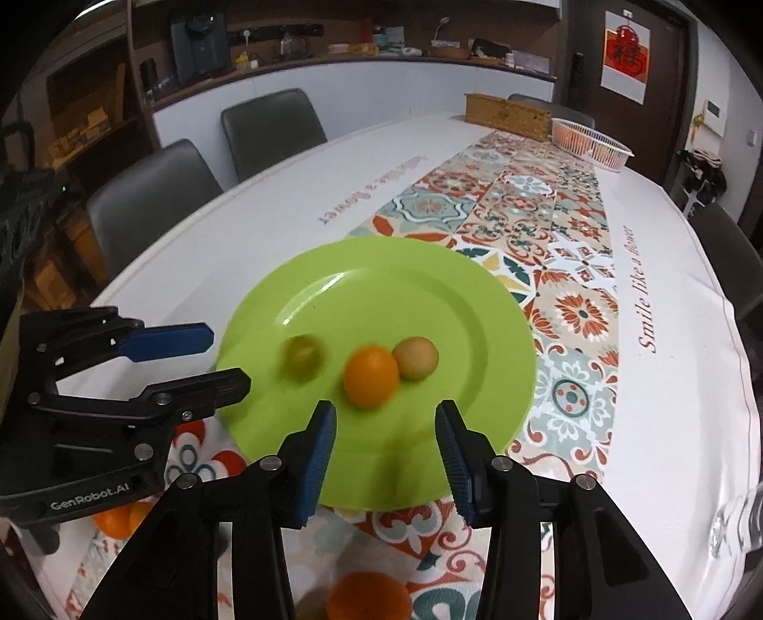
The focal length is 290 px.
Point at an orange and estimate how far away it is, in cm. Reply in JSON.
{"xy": [372, 375], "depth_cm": 16.1}
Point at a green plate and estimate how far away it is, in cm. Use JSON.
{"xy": [353, 294], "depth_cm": 23.6}
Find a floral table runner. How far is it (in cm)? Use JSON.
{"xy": [512, 203], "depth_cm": 35.1}
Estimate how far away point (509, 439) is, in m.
0.142
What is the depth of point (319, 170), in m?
0.444
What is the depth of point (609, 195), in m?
0.413
